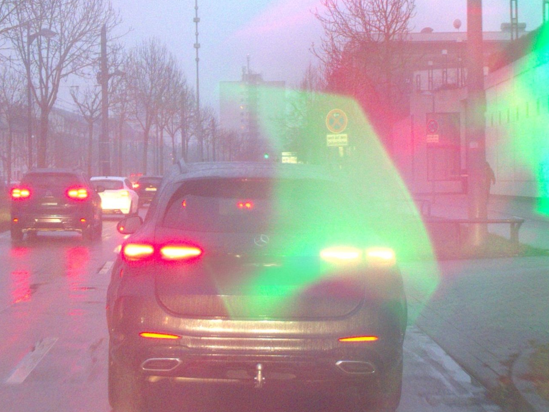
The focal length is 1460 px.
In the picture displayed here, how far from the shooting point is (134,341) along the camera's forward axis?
817 centimetres

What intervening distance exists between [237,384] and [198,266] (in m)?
0.69

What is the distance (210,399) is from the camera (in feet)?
26.8

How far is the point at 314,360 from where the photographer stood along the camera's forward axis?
322 inches

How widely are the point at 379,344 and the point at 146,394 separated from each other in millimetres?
1332

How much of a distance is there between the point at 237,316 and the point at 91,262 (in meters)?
0.87

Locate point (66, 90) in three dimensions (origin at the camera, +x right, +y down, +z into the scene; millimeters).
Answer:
(-7585, -4174, 53111)

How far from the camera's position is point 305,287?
822 centimetres

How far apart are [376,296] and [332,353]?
41 centimetres

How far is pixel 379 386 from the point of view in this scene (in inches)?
323

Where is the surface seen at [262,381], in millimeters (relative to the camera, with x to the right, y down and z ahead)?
(-67, 982, 8194)

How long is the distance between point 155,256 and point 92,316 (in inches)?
19.0

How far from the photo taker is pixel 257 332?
820cm

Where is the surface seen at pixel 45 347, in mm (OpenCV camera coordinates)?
(-1285, 785, 8180)

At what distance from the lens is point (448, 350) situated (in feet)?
26.8

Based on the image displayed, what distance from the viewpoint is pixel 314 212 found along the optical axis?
826 centimetres

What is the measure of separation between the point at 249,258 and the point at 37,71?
44087mm

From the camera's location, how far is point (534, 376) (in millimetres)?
10177
